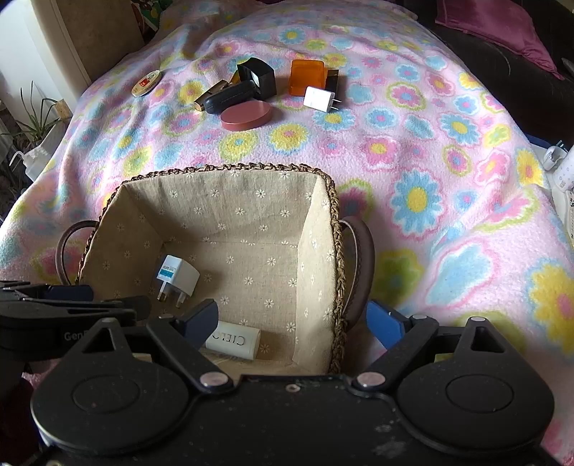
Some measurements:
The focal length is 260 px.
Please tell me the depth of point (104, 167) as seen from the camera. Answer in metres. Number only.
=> 0.337
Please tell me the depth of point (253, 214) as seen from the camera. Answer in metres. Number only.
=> 0.270
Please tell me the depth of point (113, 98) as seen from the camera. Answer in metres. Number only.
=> 0.405
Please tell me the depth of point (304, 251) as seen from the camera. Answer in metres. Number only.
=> 0.265
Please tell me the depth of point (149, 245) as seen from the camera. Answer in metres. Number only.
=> 0.282
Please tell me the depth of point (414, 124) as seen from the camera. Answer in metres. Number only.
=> 0.328
